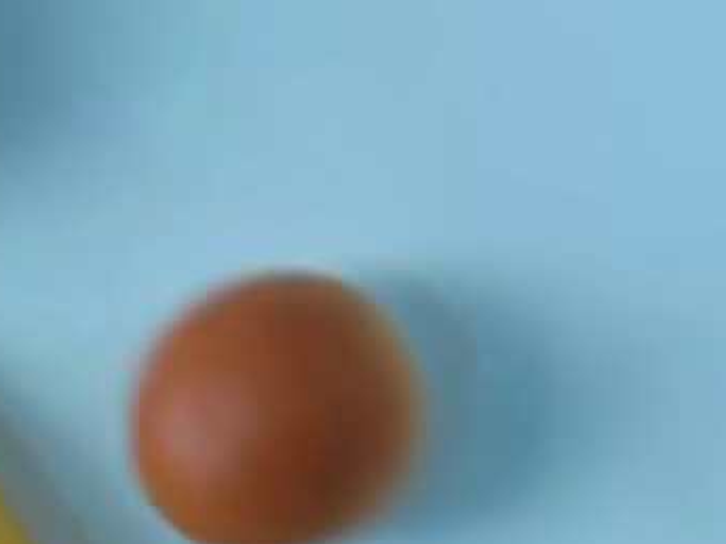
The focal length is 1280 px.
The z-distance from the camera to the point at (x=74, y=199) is 0.33 m.
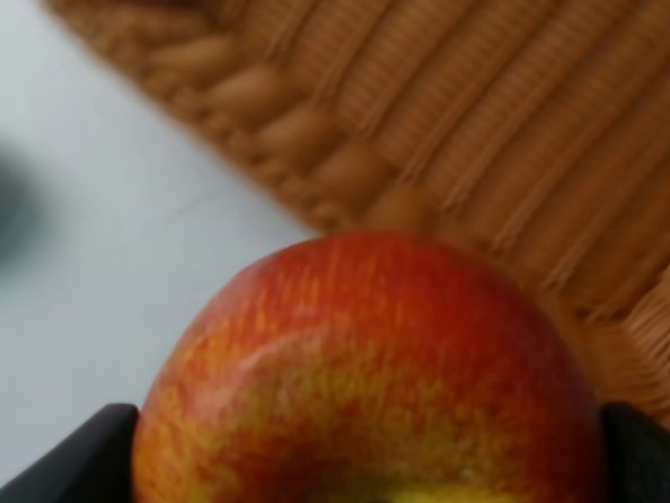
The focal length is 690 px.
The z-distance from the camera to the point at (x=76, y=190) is 0.30 m.
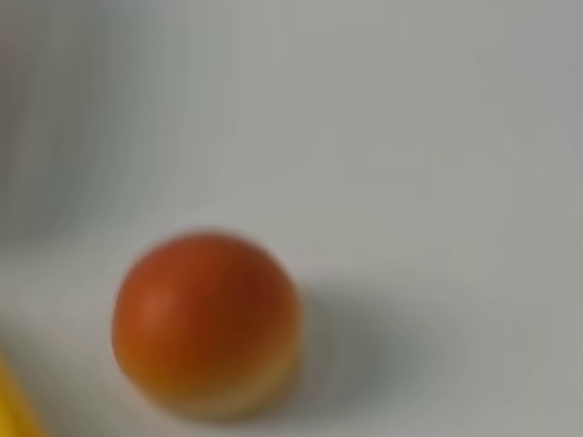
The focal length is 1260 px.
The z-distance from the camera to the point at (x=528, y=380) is 0.44 m.
